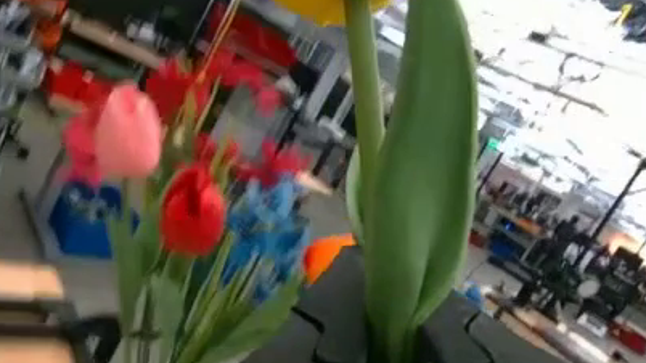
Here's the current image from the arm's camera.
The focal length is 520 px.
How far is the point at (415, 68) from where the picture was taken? about 0.075 m
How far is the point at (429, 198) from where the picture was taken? about 0.076 m
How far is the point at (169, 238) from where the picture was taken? about 0.229 m
